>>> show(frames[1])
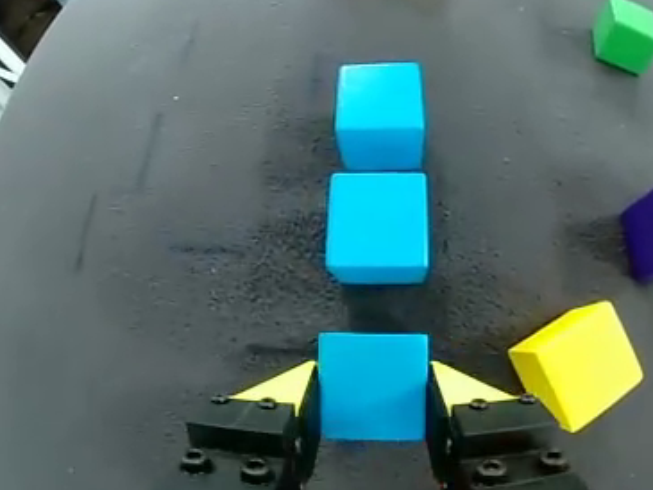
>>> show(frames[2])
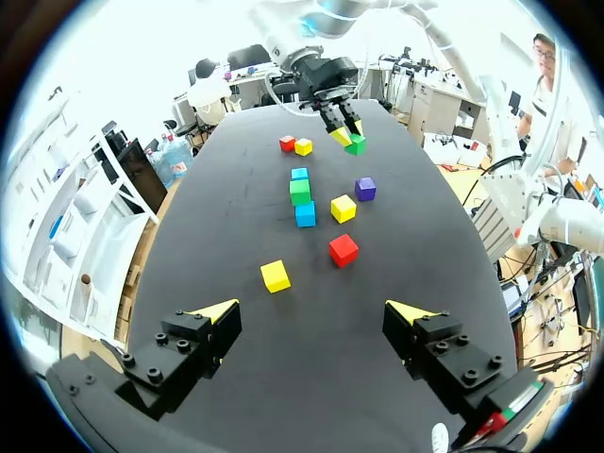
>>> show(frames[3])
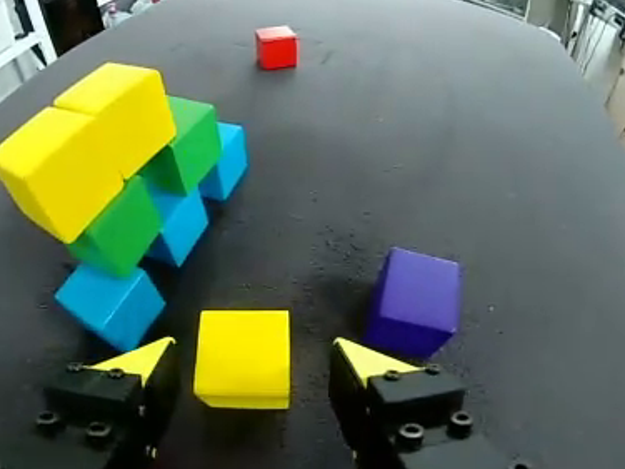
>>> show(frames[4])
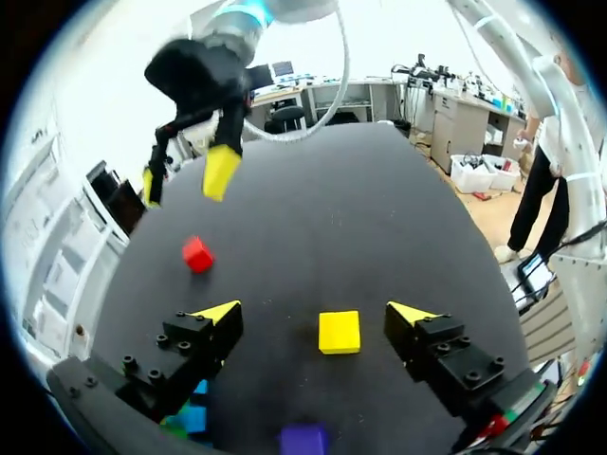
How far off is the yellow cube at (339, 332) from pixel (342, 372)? 4.3 cm.
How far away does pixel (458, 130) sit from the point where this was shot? 116.8 cm.
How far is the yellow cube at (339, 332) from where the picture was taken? 13.7 cm.
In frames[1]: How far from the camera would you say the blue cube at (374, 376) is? 10.0 cm.
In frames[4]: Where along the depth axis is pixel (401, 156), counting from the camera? 34.5 cm.
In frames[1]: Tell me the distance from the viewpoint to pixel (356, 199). 11.4 cm.
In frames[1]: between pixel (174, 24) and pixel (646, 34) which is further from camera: Pixel (174, 24).
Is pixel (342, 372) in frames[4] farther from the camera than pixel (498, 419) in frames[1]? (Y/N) Y.
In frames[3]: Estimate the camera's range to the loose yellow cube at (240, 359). 10.6 cm.
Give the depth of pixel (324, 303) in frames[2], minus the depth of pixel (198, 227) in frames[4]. -4.9 cm.
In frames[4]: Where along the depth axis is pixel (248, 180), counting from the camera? 37.6 cm.
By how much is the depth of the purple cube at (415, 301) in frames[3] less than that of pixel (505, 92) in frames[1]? 2.6 cm.
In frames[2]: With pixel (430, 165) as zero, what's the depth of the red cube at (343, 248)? -15.8 cm.
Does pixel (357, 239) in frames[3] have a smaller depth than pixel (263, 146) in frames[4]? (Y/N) Y.
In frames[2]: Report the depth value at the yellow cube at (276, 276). 25.1 cm.
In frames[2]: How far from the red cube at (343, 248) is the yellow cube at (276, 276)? 9.8 cm.
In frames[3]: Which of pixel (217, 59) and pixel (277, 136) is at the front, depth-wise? Pixel (277, 136).
